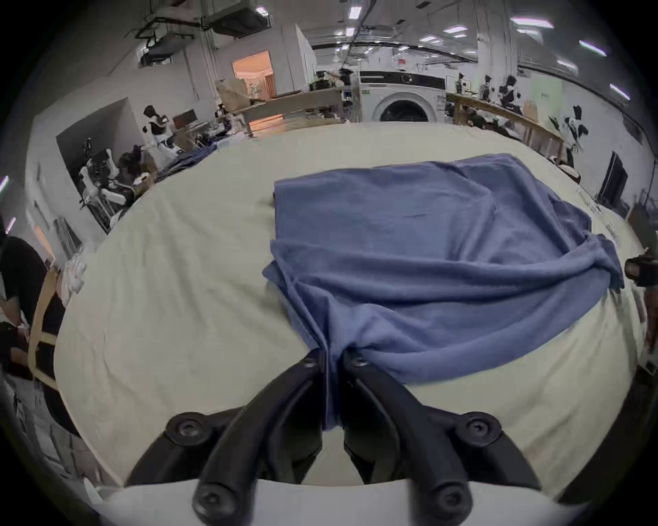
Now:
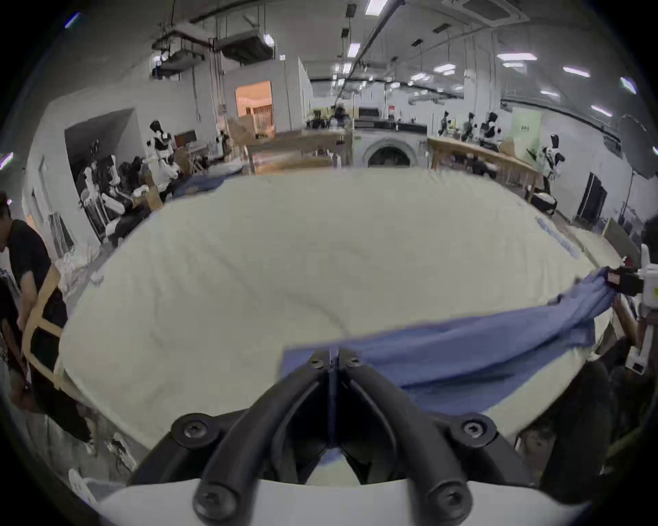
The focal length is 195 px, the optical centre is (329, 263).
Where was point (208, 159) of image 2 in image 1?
[209, 135]
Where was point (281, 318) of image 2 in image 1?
[227, 363]
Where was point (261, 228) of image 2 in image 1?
[231, 199]
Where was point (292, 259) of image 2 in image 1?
[260, 244]
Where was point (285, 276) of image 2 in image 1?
[244, 278]
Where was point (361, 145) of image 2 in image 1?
[370, 100]
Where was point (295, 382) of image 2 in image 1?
on the gripper
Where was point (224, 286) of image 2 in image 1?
[167, 294]
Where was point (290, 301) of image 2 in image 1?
[245, 328]
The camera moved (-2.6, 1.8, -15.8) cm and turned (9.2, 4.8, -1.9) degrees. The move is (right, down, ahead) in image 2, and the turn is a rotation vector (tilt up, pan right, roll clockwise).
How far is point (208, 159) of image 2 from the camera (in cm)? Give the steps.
Match in image 1: (209, 135)
Lens distortion: too large to triangulate
Estimated depth ~ 287.1 cm
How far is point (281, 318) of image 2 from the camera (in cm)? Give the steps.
Match in image 1: (227, 363)
Lens distortion: too large to triangulate
Estimated depth ~ 26.6 cm
